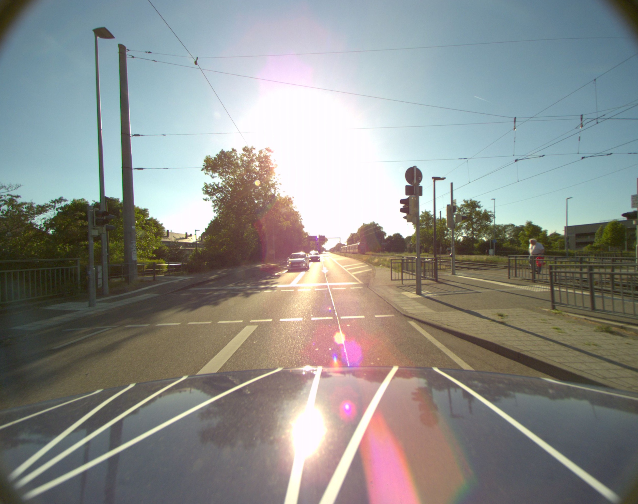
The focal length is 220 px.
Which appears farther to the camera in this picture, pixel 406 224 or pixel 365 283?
pixel 365 283

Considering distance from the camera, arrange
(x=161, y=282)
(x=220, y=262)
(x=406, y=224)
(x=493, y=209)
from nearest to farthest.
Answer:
(x=406, y=224) → (x=161, y=282) → (x=220, y=262) → (x=493, y=209)

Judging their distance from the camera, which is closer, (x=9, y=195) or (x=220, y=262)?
(x=9, y=195)

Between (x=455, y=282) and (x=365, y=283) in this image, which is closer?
(x=455, y=282)

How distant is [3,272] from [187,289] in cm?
520

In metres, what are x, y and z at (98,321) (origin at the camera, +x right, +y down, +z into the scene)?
(-6.19, 1.87, 6.26)

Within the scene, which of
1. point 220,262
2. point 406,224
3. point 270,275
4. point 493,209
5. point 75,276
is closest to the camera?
point 406,224

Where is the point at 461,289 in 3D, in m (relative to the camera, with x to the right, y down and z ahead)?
(5.01, 1.24, 7.93)

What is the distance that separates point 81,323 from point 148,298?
9.67 ft

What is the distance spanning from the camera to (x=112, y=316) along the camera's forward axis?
263 inches

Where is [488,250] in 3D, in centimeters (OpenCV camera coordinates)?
(2988, -77, 3967)

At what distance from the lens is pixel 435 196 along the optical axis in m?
10.1

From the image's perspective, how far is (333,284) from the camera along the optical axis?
10767 mm

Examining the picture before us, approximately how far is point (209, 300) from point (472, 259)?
75.7 feet

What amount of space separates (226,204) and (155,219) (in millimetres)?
25216

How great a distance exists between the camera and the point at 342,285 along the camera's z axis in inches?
416

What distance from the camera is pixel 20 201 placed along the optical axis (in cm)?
827

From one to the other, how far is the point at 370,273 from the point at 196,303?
10181 millimetres

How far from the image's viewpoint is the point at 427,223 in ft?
223

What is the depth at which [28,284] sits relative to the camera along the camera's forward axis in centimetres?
722

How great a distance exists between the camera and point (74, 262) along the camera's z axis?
27.9 ft

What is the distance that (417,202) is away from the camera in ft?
22.5

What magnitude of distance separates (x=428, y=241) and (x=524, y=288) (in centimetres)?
7028
